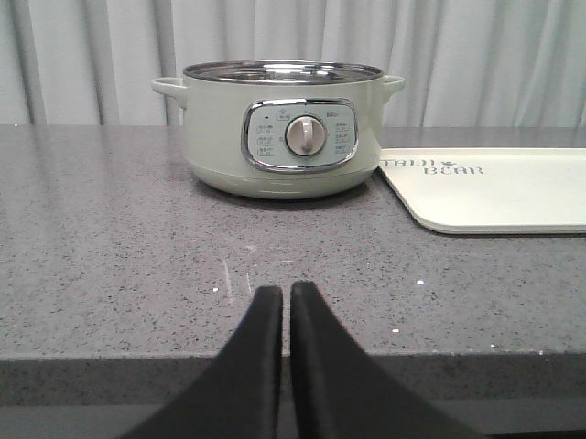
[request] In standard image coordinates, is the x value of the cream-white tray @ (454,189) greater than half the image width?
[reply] Yes
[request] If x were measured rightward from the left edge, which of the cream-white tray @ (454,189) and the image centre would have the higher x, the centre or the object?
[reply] The object
